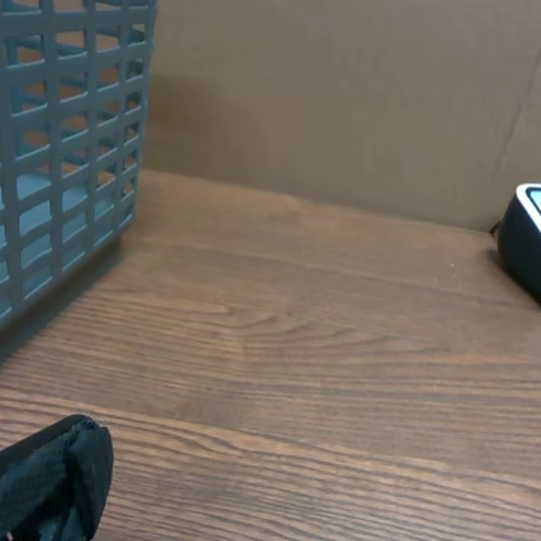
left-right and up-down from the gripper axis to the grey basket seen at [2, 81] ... Left by 0.15m; up by 0.05m
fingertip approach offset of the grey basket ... 0.17m
